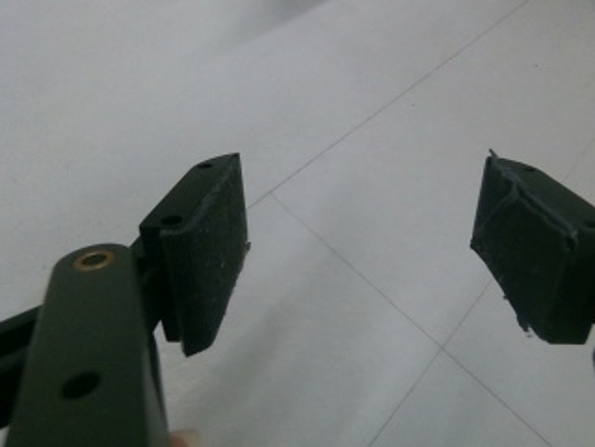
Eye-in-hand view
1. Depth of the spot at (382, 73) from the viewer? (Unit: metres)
0.217 m from the camera.
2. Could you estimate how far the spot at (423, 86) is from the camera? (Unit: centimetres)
I'd say 21.5 cm.
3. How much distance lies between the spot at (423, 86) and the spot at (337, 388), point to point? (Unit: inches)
It's about 6.4 in.
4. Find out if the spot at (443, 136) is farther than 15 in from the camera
No
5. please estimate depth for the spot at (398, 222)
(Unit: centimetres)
It's roughly 17.0 cm from the lens.
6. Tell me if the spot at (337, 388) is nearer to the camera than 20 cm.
Yes
